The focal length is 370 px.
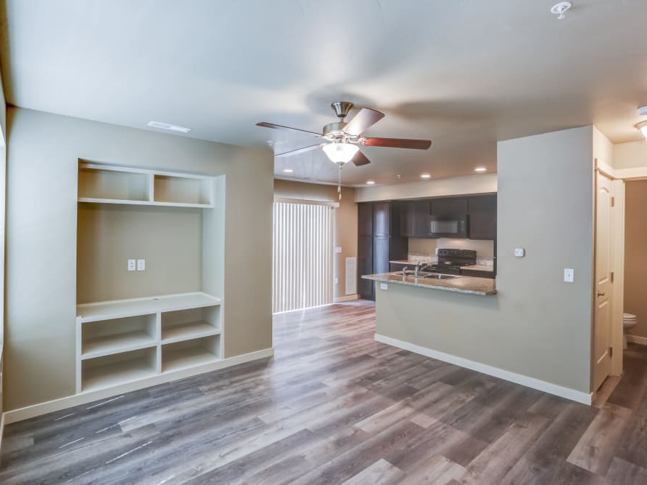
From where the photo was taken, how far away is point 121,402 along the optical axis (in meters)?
3.23

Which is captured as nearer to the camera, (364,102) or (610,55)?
(610,55)

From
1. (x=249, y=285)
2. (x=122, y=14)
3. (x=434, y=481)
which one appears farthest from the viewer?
(x=249, y=285)

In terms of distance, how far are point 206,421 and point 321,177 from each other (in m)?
4.49

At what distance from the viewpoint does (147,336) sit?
372 cm

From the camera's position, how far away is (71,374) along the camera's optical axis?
3.16m

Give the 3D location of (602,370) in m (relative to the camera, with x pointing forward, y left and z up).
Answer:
(3.55, -2.69, -1.24)

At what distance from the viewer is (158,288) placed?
13.3 feet

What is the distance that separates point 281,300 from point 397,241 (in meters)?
2.65

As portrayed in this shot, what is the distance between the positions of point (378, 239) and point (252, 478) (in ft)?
19.3

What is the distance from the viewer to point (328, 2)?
1.54 m

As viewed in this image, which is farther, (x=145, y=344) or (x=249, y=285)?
(x=249, y=285)

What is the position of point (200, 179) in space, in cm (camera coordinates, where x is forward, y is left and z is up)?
(423, 140, 72)

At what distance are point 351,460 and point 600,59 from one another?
2.77m

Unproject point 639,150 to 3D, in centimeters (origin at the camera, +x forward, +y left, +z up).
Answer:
(355, -306, 89)

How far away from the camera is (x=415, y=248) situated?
25.3ft

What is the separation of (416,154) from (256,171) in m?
1.91

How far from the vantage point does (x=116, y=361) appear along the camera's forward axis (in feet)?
12.5

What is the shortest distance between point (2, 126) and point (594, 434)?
480 centimetres

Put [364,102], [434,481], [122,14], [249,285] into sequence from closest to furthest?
[122,14] < [434,481] < [364,102] < [249,285]

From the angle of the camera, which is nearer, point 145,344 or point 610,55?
point 610,55

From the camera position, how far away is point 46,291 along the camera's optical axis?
3.02m

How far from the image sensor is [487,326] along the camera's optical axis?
3887 mm
